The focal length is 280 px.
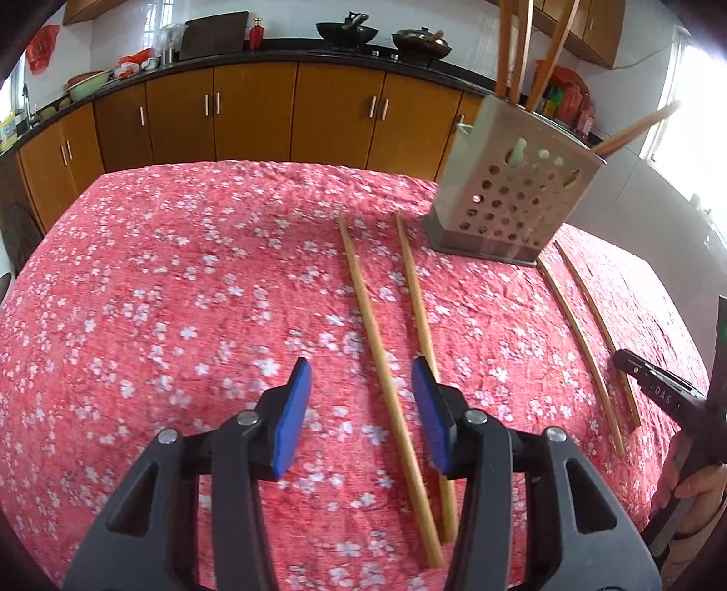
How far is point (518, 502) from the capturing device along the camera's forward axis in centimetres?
11.0

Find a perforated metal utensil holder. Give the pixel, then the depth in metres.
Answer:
(508, 200), 0.199 metres

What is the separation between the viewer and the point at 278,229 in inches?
8.74

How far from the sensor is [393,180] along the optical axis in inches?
12.43

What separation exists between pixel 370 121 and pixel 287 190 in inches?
43.37

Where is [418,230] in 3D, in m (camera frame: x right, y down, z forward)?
(0.053, -0.063, 0.257)

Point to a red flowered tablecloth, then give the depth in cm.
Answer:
(159, 296), 15.7 cm

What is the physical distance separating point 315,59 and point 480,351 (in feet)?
4.12

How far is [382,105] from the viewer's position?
1.05 m

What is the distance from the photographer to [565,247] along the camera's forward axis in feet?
1.06

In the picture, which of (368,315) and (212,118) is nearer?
(368,315)

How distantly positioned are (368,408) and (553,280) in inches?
9.38

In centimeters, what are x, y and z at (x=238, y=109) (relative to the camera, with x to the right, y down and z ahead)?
(-55.8, -84.2, 95.6)

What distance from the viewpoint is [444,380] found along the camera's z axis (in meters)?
0.16

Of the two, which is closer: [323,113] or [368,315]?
[368,315]

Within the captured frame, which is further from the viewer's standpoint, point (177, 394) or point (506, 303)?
point (506, 303)

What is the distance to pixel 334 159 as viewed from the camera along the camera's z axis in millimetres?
1244

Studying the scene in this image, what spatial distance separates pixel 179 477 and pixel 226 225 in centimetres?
21.0

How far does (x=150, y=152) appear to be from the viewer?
0.98 m
